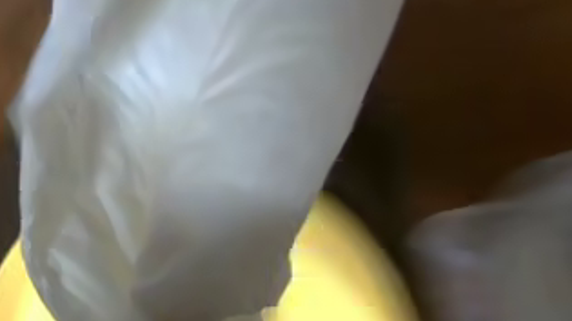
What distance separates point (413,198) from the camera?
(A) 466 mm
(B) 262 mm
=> B
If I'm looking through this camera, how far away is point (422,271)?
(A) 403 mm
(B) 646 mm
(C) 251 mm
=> C
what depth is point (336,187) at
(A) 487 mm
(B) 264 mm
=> B
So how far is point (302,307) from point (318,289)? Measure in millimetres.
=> 11 mm
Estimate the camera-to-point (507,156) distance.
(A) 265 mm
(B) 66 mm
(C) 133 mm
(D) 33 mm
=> A
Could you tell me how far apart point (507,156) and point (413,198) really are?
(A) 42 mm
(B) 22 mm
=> A
